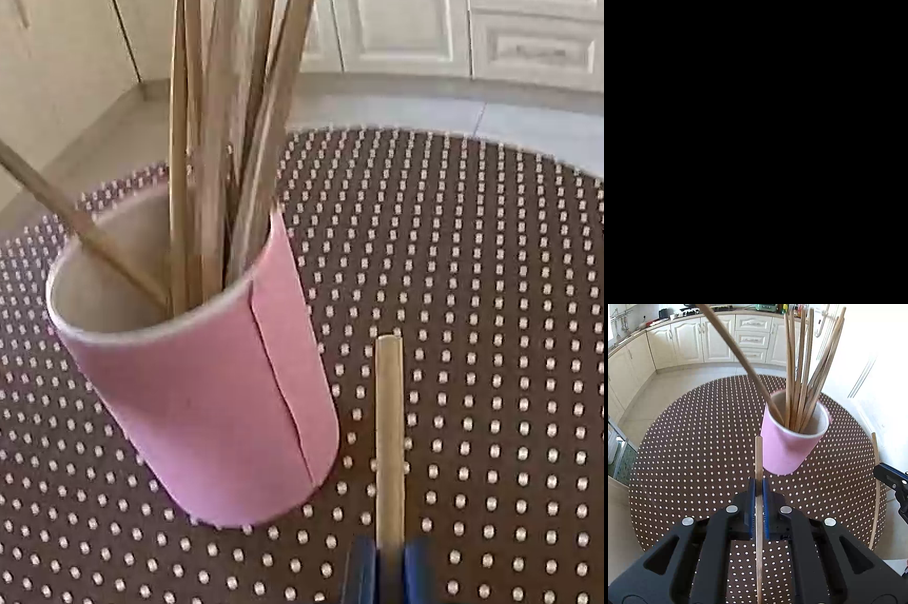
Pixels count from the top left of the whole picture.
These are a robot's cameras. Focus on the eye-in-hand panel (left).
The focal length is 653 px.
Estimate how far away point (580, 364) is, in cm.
29.6
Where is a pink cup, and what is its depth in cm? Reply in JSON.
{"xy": [219, 415], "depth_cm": 22.5}
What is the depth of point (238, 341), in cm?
21.2
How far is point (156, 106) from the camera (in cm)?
200.0
